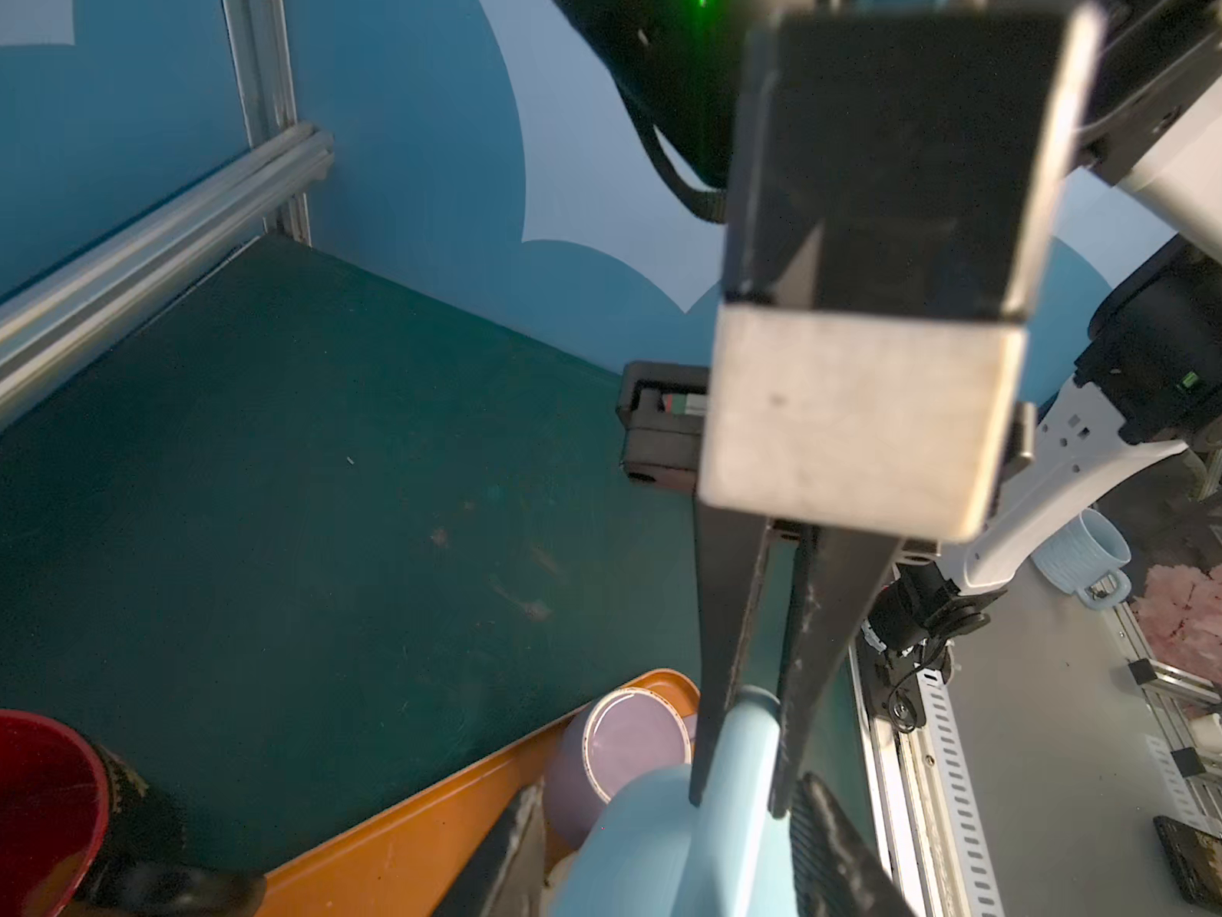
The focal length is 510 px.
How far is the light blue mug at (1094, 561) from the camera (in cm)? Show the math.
True span ≈ 12.1 cm
Opposite edges: (1062, 590), (1122, 537)
Apparent span = √((1122 − 1062)² + (590 − 537)²) = 80 px
Distance = focal length × true span ÷ apparent span = 510 × 12.1 ÷ 80 = 77.1 cm
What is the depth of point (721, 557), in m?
0.127
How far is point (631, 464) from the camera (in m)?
0.134
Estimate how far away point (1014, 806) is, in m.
0.533
